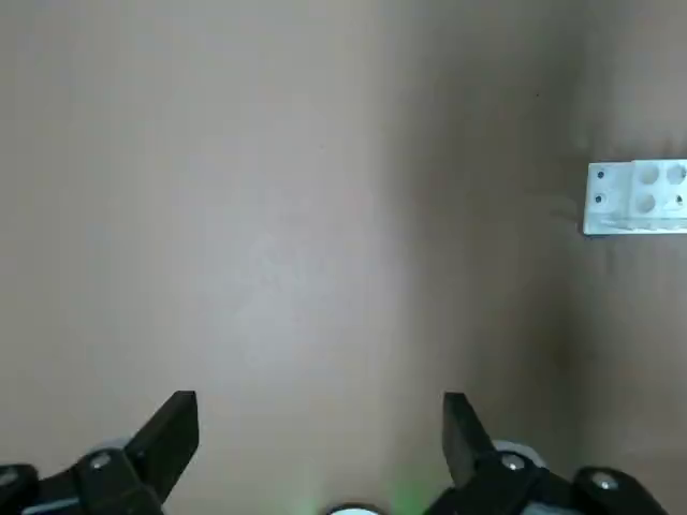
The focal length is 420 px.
> Estimate how far from the lens the point at (63, 391) is.
25.4 inches
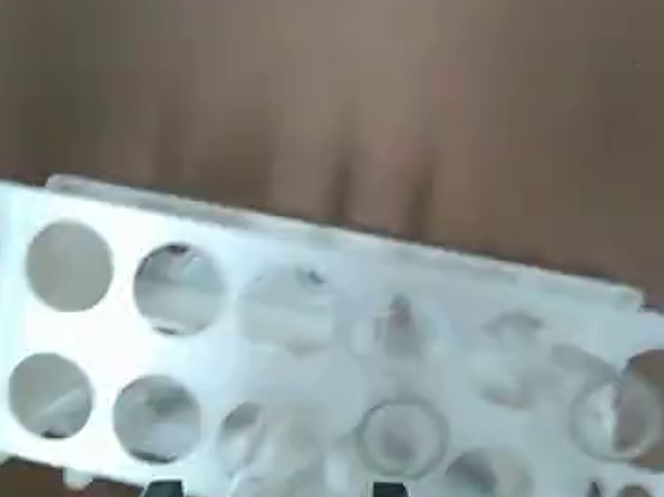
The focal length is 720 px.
> Estimate how far from the lens the point at (409, 37) is.
10.4 inches
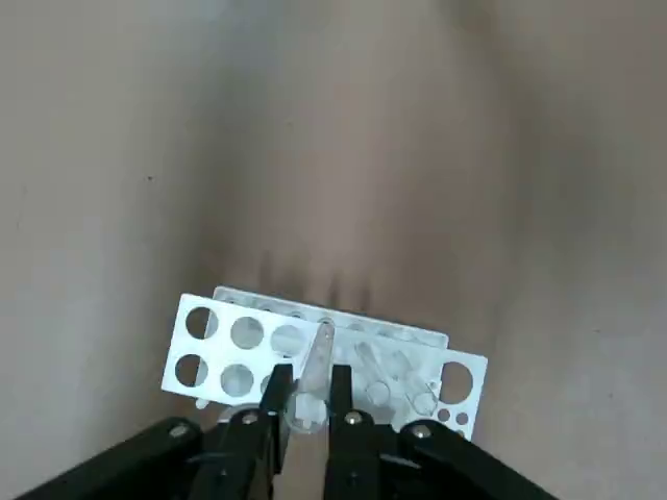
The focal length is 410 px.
> Estimate how far from the lens the point at (584, 96) is.
15.5 inches
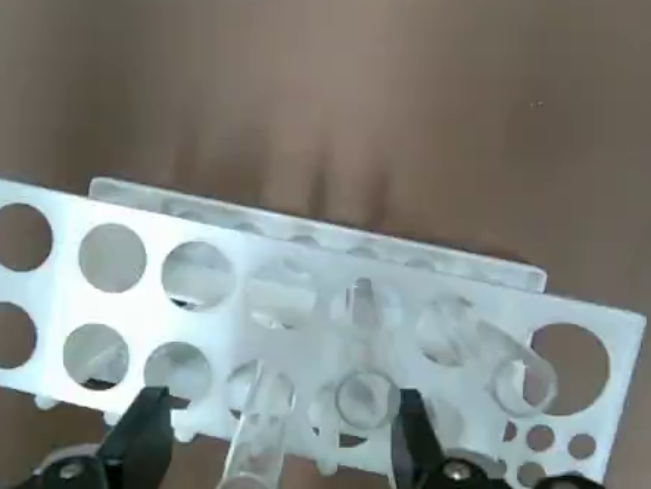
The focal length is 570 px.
> Estimate how far from the lens the point at (276, 199) is.
11.0 inches
